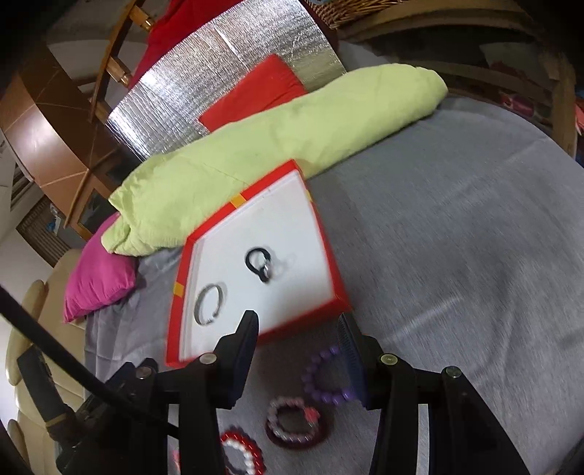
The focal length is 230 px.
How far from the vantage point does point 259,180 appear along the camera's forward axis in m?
0.363

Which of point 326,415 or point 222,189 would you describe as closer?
point 326,415

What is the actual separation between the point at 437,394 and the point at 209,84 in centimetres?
103.5

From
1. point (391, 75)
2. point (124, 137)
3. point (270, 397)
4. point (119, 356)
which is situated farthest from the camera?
point (124, 137)

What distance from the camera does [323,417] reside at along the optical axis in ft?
0.475

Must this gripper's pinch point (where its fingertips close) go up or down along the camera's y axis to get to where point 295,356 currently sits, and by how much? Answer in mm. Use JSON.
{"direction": "down", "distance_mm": 54}

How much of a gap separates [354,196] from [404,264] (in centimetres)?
12.6

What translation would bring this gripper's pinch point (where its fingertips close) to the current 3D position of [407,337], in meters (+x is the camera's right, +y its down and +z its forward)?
(0.085, 0.025, 0.020)

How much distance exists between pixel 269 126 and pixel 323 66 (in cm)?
61.5

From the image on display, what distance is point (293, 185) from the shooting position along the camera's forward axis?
0.342 metres

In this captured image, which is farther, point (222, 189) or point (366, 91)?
point (222, 189)

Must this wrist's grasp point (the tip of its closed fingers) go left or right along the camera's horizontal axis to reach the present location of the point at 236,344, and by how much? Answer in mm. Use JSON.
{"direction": "left", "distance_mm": 27}

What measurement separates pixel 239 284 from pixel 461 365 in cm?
25.9

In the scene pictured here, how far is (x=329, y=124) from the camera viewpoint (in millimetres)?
306

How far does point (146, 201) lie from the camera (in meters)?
0.395

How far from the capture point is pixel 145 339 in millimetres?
367

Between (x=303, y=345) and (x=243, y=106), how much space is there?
842mm

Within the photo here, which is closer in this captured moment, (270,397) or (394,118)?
(270,397)

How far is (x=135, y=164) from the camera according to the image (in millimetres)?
830

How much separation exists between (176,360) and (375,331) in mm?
274

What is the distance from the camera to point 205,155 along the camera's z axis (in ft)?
1.188

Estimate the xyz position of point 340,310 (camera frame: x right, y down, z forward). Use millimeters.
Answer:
(38, 45, 184)

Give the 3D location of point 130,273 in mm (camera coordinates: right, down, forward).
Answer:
(-461, 44, 502)

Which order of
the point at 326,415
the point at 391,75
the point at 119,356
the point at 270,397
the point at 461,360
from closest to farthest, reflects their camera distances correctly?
1. the point at 461,360
2. the point at 326,415
3. the point at 270,397
4. the point at 391,75
5. the point at 119,356

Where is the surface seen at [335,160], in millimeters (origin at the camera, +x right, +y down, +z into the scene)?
(65, -157, 336)

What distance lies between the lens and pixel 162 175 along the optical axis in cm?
39.3

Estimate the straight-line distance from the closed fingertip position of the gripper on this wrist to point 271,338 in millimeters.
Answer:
88
